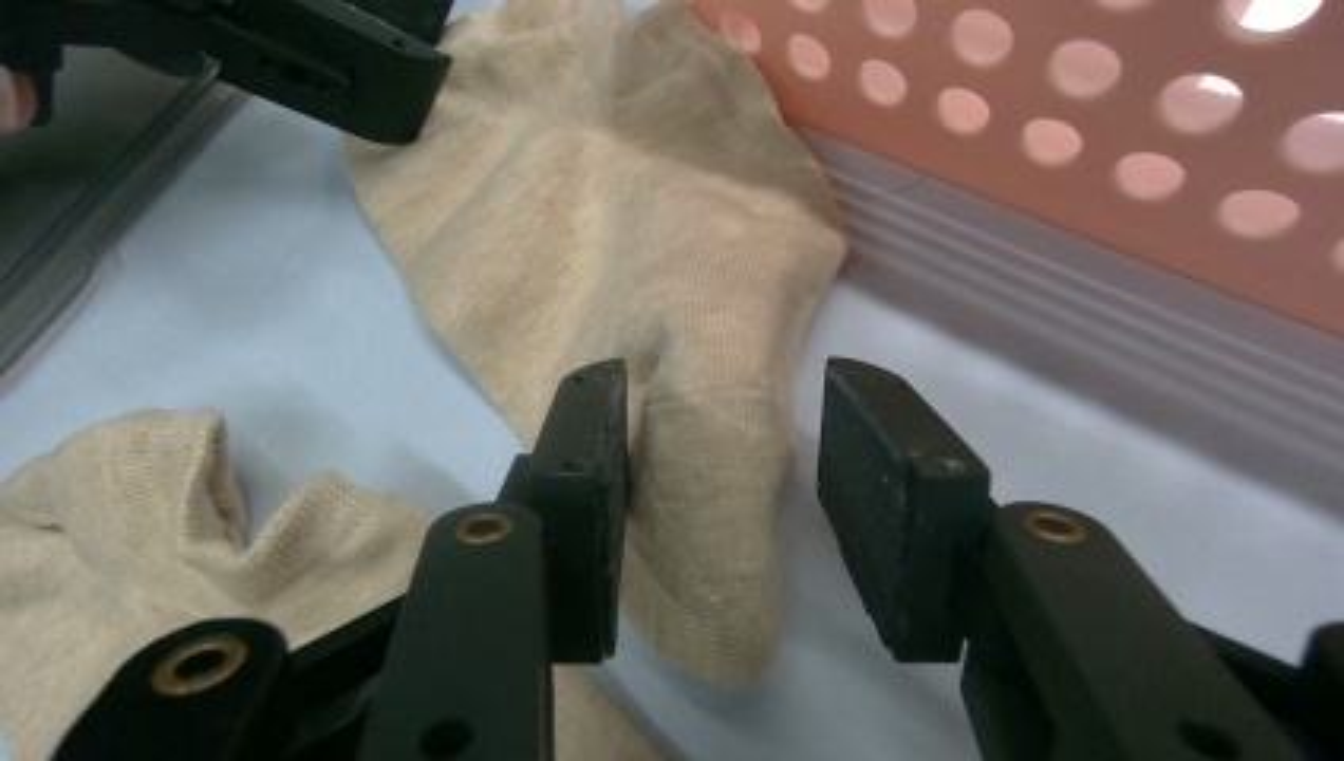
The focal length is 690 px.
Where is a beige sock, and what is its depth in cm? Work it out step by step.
Location: (603, 214)
Endpoints: (509, 417), (829, 200)
Apparent size = √((829 − 509)² + (417 − 200)²) = 387 px
Real size ≈ 7.2 cm
Distance = focal length × real size ÷ apparent size = 690 × 7.2 ÷ 387 = 12.8 cm
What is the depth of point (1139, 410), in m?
0.116
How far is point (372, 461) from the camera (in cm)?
14.0
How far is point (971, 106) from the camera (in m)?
0.115
